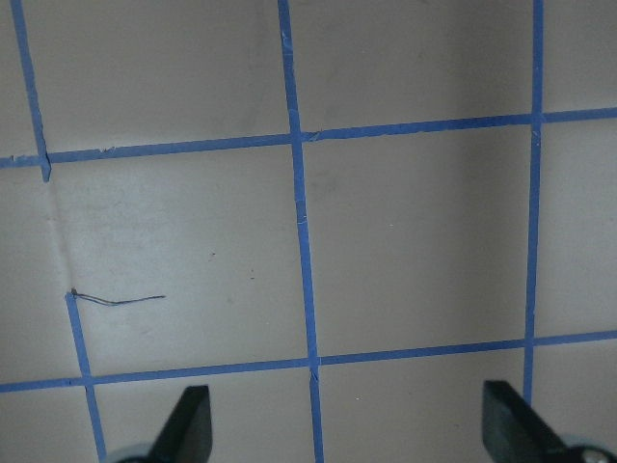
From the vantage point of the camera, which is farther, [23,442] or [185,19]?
[23,442]

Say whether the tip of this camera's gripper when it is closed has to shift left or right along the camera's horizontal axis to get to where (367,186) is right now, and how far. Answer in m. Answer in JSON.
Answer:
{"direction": "right", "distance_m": 0.046}

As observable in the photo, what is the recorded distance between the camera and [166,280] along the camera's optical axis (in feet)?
1.534

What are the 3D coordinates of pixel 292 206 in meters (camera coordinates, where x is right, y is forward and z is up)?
(-0.018, 0.455, 0.025)

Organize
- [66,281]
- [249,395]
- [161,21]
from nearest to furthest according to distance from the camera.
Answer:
[161,21] < [66,281] < [249,395]

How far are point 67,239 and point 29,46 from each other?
18.6 cm

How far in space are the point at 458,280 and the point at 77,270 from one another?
398 mm

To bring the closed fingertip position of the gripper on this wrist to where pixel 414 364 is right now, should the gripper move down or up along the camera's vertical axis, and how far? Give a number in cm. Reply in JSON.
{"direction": "down", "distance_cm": 8.9}

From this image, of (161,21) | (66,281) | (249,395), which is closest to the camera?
(161,21)

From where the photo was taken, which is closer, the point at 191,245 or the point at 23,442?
the point at 191,245

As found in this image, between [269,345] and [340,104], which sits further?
[269,345]

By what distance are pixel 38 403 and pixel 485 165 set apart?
54.4 centimetres

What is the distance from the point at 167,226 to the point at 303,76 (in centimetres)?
20.0

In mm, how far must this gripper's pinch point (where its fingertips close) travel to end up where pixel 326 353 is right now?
339

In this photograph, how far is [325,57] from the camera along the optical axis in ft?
1.396

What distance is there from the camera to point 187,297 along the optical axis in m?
0.472

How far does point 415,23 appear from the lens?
42.1cm

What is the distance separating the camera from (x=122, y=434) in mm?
505

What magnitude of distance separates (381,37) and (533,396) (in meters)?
0.426

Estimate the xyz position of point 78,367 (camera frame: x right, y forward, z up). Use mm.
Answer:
(-252, 486, -148)

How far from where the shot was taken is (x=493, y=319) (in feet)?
1.602

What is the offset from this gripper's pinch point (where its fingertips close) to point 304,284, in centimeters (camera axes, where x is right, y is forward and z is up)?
(-1.8, 31.3, 0.2)

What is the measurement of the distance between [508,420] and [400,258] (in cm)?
34.8

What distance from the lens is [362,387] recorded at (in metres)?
0.501

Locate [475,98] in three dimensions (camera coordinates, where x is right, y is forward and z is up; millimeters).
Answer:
(161, 438, 130)

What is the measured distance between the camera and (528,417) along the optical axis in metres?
0.119

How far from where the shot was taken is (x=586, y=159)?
1.489 ft
